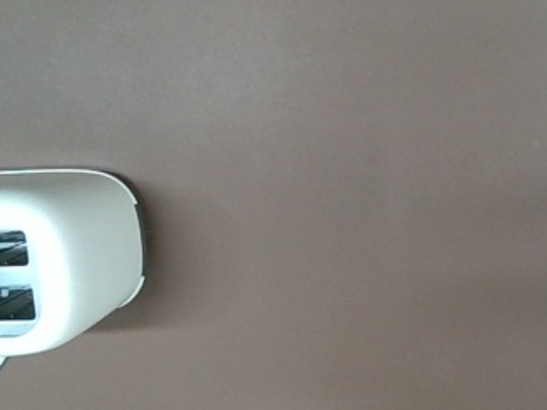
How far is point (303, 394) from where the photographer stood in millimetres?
646

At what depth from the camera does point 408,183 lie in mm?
604

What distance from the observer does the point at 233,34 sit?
611 mm

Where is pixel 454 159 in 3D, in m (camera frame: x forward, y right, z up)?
(0.595, 0.169, 0.042)

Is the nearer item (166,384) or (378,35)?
(378,35)

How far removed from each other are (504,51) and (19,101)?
1.498ft

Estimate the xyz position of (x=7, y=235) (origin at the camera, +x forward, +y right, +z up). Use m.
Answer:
(0.541, -0.210, -0.025)

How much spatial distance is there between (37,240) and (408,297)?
333 mm

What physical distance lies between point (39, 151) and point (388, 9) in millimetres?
357

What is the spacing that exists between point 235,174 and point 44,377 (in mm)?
290

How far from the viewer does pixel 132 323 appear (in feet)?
2.174

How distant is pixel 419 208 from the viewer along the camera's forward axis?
1.987 feet

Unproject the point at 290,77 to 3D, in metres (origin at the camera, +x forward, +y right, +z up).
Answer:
(0.608, 0.017, 0.117)

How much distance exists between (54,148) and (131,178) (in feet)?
0.259

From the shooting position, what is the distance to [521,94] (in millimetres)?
579

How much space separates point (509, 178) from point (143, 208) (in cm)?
35.1

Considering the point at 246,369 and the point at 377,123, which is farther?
the point at 246,369

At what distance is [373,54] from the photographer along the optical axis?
1.950ft

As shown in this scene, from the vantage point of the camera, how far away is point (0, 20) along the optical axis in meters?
0.642

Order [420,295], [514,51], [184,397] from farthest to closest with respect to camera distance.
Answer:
1. [184,397]
2. [420,295]
3. [514,51]

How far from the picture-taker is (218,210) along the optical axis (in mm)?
635

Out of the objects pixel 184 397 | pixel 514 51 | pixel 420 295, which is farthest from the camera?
pixel 184 397

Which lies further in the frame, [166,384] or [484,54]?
[166,384]
